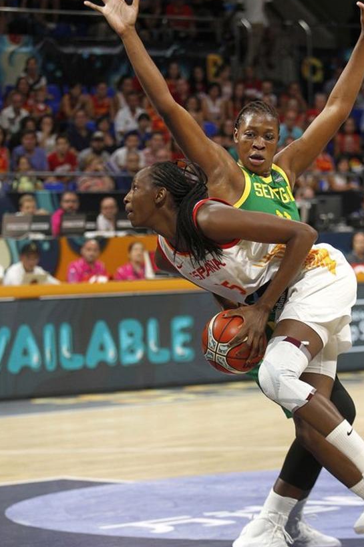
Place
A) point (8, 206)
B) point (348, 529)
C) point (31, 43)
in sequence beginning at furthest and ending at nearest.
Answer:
point (31, 43)
point (8, 206)
point (348, 529)

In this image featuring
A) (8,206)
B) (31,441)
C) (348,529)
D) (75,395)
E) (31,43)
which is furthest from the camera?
(31,43)

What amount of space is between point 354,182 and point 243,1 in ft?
14.7

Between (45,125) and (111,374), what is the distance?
5038mm

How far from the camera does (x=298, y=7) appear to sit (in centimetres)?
2469

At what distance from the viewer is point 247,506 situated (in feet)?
21.2

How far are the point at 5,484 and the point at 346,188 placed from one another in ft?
36.6

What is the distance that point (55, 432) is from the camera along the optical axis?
9.75 meters

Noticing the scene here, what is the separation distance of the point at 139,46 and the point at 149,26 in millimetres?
14744

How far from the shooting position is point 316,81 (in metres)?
21.7

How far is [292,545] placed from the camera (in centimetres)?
547

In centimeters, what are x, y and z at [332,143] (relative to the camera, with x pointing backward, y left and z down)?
(-2028, -248, -213)

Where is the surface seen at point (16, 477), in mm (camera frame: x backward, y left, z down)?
(-7726, 1034, 1270)

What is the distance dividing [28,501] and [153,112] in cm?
1198

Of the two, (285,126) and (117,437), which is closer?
(117,437)

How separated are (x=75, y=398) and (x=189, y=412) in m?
1.53

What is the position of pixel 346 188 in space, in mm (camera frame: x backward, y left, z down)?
(-17975, -2400, -1239)

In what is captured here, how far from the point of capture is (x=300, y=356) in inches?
190

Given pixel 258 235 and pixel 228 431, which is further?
pixel 228 431

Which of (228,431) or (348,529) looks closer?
(348,529)

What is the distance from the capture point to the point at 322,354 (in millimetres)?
5118

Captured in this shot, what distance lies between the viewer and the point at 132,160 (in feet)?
53.0

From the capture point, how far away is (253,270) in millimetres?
5019
